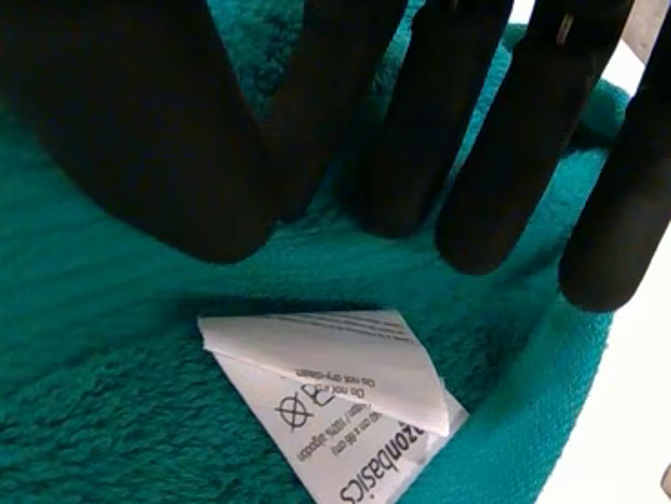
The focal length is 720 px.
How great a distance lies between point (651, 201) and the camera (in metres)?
0.119

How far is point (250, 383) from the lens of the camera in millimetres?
119

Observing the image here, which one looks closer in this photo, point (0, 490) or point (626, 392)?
point (0, 490)

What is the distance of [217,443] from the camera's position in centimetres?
11.0

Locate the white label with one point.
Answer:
[339, 415]

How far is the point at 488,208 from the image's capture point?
129 millimetres

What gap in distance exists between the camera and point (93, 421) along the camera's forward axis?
0.102 m

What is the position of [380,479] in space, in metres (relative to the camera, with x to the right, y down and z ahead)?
(0.008, 0.040, 0.123)

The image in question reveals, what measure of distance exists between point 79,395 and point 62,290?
0.016m

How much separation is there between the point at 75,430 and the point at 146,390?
0.012m

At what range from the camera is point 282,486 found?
0.112m

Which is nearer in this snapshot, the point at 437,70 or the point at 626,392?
the point at 437,70

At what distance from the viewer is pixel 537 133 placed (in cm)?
12.8

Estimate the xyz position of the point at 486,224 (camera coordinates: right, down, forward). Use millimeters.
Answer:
(27, -5, 129)

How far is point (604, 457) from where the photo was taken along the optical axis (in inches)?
7.03

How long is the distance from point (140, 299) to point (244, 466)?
0.031 m
